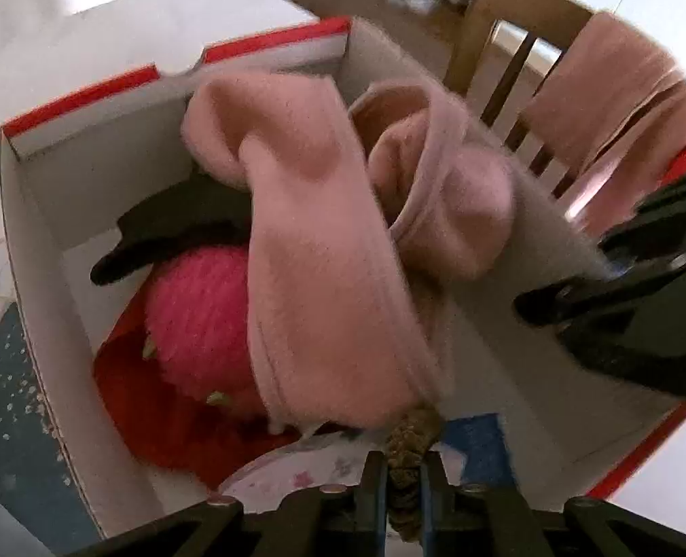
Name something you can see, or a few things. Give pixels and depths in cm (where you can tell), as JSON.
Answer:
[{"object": "open cardboard box", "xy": [33, 229]}, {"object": "bright pink fluffy ball", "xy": [202, 312], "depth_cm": 18.7}]

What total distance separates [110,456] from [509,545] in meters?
0.165

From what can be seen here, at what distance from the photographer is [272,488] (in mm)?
187

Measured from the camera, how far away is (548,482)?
0.247m

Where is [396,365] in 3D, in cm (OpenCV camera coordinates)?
(1.6, 2.6, 15.0)

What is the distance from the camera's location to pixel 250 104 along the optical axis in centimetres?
23.0

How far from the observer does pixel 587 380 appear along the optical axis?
0.739 ft

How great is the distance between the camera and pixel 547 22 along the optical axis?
0.593 metres

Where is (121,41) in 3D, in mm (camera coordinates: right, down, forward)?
(-219, -234, 425)

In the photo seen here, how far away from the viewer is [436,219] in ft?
0.579

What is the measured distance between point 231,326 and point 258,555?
11.8 centimetres

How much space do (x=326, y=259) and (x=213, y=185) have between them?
0.325ft

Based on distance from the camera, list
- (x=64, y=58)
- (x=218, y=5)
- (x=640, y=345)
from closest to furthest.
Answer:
(x=640, y=345), (x=64, y=58), (x=218, y=5)

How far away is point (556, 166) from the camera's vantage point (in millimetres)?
707

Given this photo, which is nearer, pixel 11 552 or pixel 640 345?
pixel 640 345

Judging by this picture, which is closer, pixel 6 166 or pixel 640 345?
pixel 640 345

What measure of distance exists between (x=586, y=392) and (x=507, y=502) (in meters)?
0.166

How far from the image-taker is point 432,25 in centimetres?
198.3
